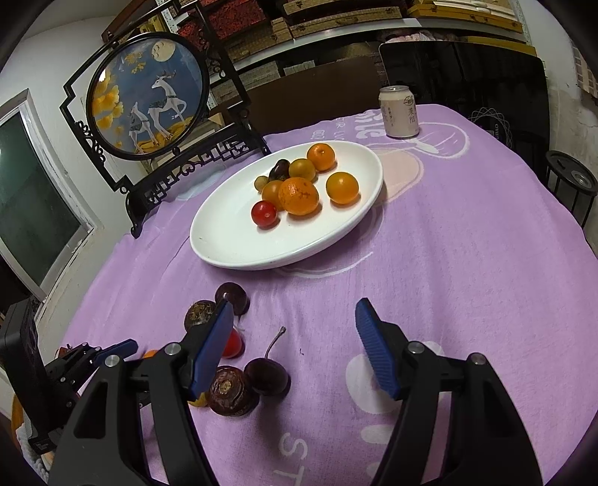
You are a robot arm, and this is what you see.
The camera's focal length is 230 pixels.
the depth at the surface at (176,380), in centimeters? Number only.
5.8
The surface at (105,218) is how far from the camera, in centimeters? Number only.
103.3
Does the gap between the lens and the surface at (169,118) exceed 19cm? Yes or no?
Yes
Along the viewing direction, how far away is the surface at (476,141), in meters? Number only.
0.251
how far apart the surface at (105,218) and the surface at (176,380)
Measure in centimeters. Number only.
149.0
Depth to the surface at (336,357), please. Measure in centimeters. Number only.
14.6
